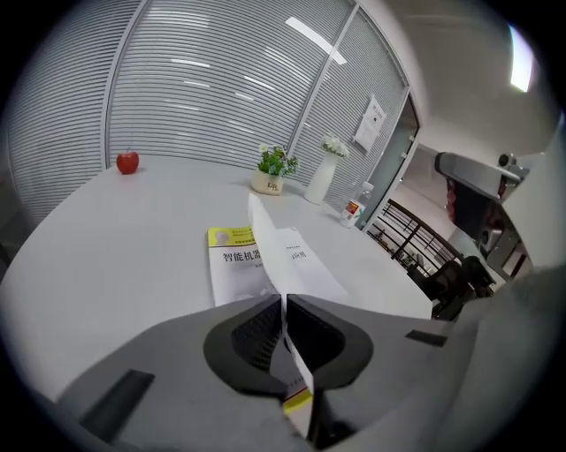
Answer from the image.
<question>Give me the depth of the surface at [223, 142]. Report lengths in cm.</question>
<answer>The depth is 64.4 cm.</answer>
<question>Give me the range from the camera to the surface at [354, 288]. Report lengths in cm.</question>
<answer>Depth: 22.9 cm.</answer>
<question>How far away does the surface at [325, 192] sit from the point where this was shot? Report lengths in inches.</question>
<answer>Somewhere near 23.8 in.</answer>
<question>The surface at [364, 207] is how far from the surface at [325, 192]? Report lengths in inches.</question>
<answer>Straight line: 7.9 in.</answer>
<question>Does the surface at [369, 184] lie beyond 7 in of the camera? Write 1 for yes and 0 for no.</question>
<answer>1</answer>
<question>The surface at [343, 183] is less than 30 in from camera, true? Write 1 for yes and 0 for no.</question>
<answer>0</answer>
